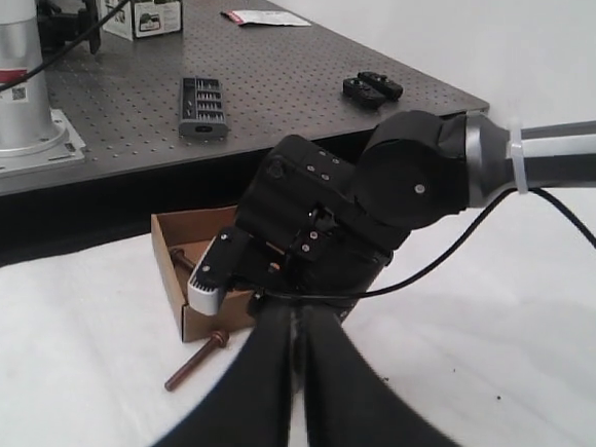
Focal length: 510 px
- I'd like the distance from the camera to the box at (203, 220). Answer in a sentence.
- Relative to the camera, the box at (203, 220) sits at a depth of 579 mm.
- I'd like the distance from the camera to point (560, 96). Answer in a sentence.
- Relative to the camera, point (560, 96) sits at a depth of 847 mm.
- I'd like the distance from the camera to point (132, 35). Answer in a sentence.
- Relative to the camera, point (132, 35) sits at a depth of 1011 mm.
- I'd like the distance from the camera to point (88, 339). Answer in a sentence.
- Relative to the camera, point (88, 339) sits at a depth of 466 mm.
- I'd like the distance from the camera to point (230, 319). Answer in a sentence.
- Relative to the camera, point (230, 319) sits at a depth of 479 mm.
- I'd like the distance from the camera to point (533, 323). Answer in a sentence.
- Relative to the camera, point (533, 323) sits at a depth of 556 mm.
